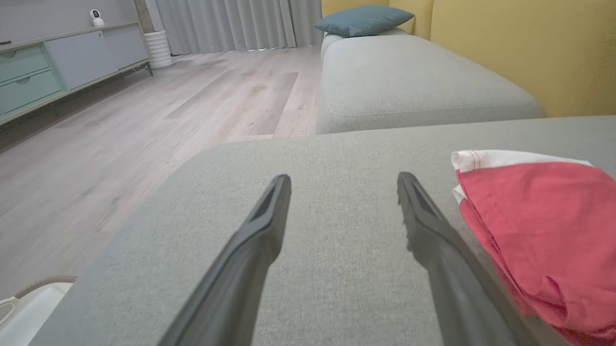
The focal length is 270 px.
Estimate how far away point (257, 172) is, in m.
0.385
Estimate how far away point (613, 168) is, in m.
0.316
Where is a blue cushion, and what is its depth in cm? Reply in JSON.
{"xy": [365, 18], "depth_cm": 160.5}
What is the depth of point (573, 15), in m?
0.590
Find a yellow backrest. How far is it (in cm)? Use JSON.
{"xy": [542, 29], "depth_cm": 68.7}
